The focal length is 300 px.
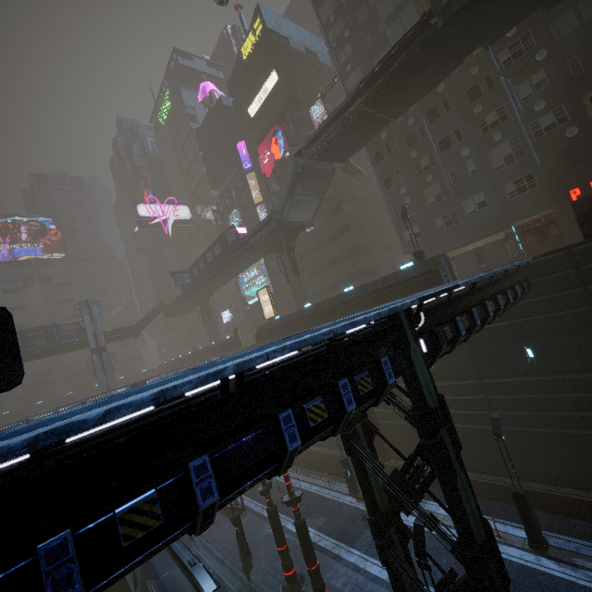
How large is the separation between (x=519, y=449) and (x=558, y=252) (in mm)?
11317

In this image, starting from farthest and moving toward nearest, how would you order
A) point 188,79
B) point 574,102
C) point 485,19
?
1. point 188,79
2. point 574,102
3. point 485,19

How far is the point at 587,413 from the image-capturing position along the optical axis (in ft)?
47.8

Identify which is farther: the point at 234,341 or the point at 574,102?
the point at 234,341

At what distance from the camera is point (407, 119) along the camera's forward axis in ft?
97.2

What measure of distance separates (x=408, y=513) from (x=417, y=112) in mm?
31235

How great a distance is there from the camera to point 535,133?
71.3 ft

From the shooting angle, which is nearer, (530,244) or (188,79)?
(530,244)

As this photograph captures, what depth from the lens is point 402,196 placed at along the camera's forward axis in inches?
1170

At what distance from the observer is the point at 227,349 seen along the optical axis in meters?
43.5

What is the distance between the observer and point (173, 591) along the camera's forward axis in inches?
473

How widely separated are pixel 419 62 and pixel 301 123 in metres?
24.1

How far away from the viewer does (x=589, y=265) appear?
538 inches

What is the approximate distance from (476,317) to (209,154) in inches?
2383

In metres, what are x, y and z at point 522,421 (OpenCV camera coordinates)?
(12.70, 7.04, 16.62)

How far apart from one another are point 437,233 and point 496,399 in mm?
17155

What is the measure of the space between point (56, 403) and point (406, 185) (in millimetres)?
91290

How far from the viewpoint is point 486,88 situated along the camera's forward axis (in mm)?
24531

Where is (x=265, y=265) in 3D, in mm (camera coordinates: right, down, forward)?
(-5037, -5037, 49594)

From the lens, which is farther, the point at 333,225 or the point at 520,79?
the point at 333,225

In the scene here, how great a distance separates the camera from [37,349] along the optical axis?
43.8 meters

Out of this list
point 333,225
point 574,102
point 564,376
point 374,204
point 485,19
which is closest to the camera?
point 564,376

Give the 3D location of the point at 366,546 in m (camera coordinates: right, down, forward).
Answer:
(3.83, 13.55, 16.03)
